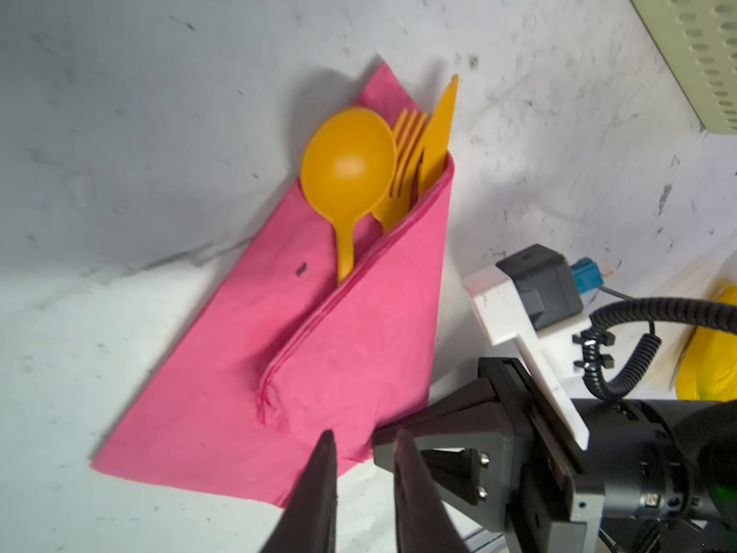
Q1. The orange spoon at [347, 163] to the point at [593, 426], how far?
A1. about 7 inches

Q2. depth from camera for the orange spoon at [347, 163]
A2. about 5 inches

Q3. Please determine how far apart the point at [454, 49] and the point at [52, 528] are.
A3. about 10 inches

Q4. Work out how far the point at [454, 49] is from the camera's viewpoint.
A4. about 6 inches

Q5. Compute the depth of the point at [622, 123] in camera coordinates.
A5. about 9 inches

